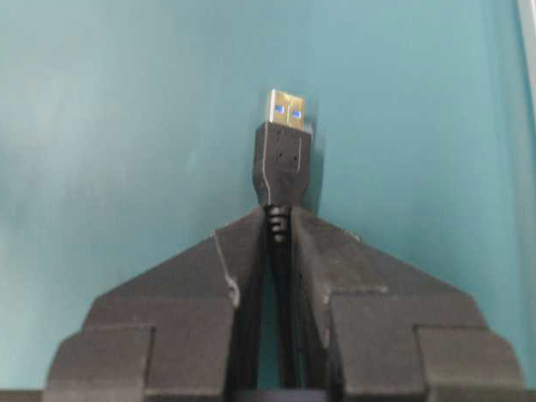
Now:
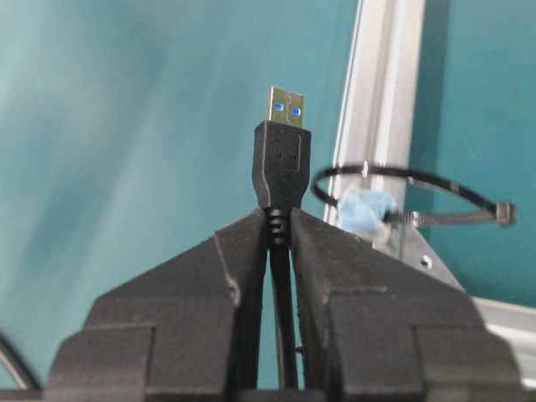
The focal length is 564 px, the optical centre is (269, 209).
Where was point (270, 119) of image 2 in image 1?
moved
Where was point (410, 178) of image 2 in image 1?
out of view
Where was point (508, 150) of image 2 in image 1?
out of view
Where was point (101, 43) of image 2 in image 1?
out of view
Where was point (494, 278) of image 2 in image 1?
out of view
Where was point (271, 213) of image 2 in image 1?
moved
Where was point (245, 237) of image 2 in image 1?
on the gripper
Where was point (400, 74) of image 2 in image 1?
out of view
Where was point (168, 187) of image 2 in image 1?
out of view
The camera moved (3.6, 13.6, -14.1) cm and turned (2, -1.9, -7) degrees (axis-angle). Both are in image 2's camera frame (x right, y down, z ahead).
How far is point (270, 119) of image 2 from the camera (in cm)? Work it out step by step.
In image 1: it moved, so can't triangulate
Estimated depth ≈ 16.7 cm
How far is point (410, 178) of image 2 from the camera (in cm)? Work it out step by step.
In image 1: out of view, so can't triangulate
Estimated depth ≈ 18.1 cm
